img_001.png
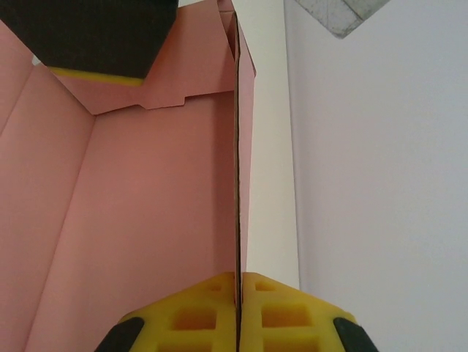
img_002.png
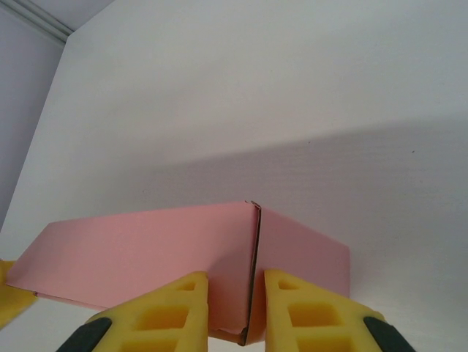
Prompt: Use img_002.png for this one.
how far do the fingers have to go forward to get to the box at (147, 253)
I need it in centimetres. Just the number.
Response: 1.9

